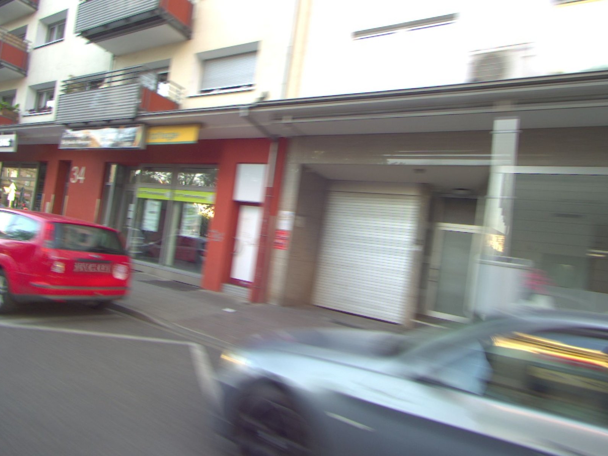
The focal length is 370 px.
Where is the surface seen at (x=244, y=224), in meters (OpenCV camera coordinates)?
(-1.53, -0.08, 9.59)

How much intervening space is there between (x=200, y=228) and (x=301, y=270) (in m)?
2.96

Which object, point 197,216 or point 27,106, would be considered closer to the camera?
point 197,216

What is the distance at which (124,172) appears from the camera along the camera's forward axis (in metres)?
12.5

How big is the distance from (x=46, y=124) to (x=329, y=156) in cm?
962

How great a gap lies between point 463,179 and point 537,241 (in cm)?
459

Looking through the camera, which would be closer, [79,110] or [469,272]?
[469,272]

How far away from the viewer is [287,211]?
8759mm

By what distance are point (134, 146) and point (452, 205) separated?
824 cm

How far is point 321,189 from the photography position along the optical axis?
9.69m

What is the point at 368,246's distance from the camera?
934 centimetres

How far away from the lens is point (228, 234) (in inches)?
372

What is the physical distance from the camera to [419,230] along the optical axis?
868cm

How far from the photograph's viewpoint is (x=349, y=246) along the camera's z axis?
959cm

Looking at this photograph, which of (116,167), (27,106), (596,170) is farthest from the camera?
(27,106)

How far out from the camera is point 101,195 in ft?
40.5

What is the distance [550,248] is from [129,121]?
39.0ft

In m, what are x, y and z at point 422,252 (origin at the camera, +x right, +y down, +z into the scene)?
(2.80, 0.57, 8.93)

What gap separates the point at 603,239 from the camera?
12.7 meters

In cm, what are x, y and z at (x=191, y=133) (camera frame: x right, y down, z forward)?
(-270, -219, 901)

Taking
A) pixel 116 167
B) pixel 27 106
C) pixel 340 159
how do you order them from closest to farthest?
pixel 340 159 → pixel 116 167 → pixel 27 106

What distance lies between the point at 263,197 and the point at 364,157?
8.33ft

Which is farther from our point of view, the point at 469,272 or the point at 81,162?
the point at 81,162
